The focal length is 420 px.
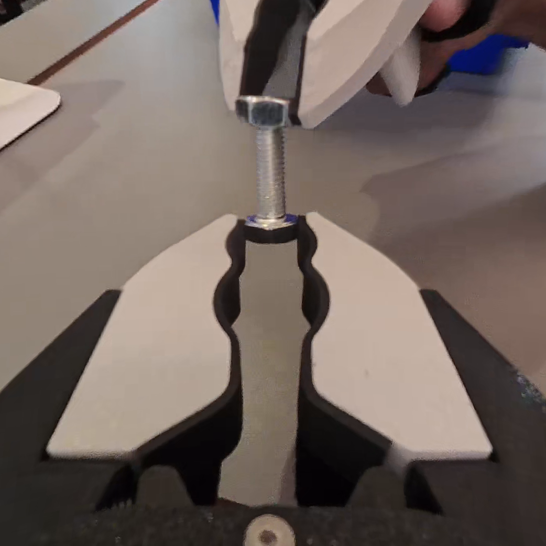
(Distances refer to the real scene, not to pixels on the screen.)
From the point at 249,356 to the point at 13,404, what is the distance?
5.82 inches

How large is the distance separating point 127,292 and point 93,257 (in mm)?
191

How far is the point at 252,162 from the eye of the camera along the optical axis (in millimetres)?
308

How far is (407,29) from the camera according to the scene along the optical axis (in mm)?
114

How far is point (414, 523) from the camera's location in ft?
0.17

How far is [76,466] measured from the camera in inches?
2.48

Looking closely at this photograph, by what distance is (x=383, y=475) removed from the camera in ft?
0.20

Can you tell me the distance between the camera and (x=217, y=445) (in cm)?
7.4

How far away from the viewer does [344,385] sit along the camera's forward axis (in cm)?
7.4

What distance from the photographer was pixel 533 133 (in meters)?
0.29

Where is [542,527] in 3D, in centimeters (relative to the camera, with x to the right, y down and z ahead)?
(3.5, 3.2, 5.6)

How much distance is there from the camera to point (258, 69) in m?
0.12

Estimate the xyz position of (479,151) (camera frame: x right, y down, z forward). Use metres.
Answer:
(0.144, -0.086, 0.288)

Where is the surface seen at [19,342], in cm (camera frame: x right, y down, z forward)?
(-13.8, 3.7, 23.4)
